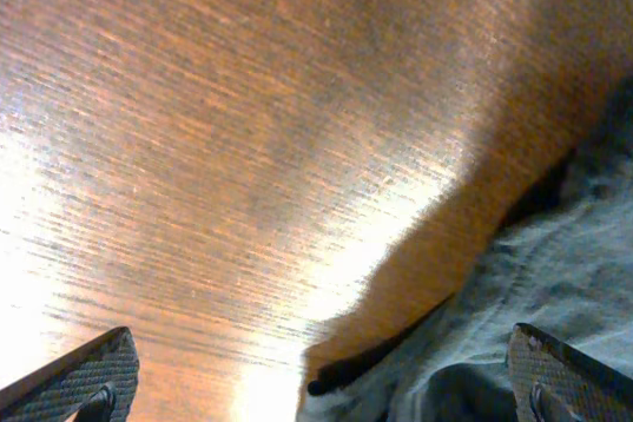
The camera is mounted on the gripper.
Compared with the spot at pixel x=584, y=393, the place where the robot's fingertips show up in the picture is higher.
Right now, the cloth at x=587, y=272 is 8.1 cm from the gripper tips.
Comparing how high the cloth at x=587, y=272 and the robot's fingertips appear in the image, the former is higher.
